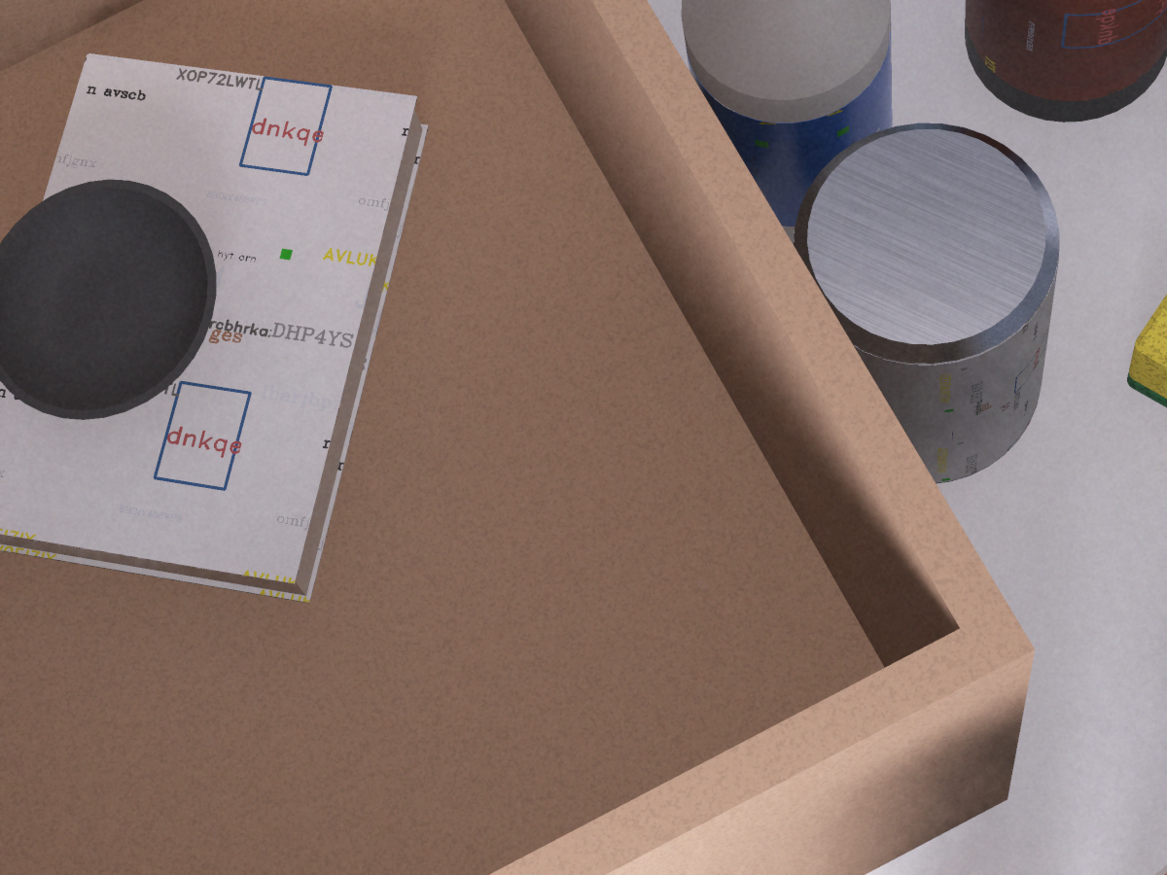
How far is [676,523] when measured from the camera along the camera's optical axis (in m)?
0.791

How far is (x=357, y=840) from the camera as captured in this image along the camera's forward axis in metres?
0.768

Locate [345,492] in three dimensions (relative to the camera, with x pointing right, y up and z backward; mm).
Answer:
(-77, -18, -808)

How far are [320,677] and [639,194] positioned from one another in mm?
181

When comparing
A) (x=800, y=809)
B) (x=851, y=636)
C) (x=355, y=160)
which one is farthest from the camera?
(x=355, y=160)

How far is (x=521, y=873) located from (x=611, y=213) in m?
0.300

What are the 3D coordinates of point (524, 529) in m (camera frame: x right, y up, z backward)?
(-0.019, -0.029, -0.796)

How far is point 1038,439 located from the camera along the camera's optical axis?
0.789 metres

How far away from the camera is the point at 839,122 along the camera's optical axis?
0.748 metres

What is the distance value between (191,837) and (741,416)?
0.713 ft

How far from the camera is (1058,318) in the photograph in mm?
803

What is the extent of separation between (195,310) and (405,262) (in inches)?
2.97

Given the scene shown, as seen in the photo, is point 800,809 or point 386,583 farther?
point 386,583

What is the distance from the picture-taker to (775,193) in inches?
31.00

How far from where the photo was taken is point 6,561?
0.814 m

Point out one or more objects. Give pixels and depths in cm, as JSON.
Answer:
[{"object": "can", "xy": [938, 283], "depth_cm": 69.3}, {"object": "bowl", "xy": [102, 298], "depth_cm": 81.2}]

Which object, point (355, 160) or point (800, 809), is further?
point (355, 160)

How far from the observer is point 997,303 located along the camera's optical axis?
68.9 cm
